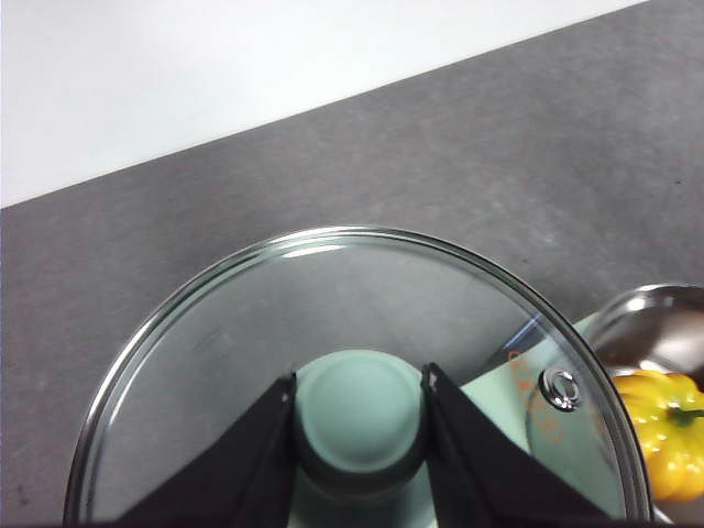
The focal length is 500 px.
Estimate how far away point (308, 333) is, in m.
0.17
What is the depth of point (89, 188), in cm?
50.8
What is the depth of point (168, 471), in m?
0.14
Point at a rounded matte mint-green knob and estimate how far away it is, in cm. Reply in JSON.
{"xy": [358, 396], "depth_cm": 10.5}
